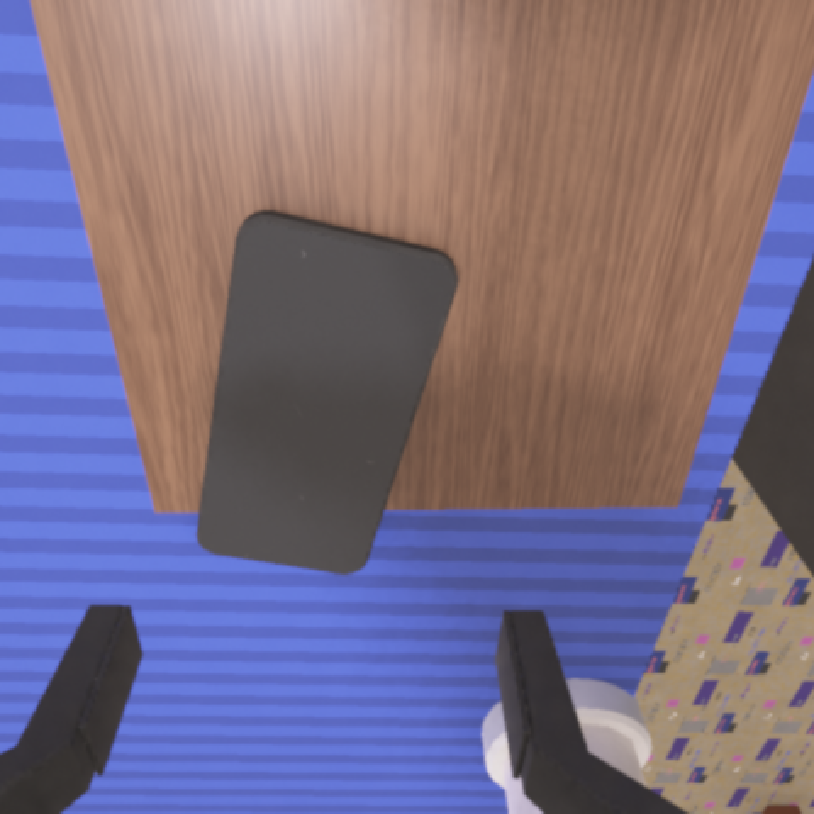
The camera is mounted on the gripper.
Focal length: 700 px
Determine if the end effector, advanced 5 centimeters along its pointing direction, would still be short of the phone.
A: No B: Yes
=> B
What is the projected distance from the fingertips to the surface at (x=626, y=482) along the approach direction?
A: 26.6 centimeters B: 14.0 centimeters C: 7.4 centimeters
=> B
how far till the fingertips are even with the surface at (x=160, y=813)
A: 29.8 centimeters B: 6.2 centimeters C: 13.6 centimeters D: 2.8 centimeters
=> C
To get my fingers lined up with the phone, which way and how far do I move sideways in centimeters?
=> 1.2 centimeters left.
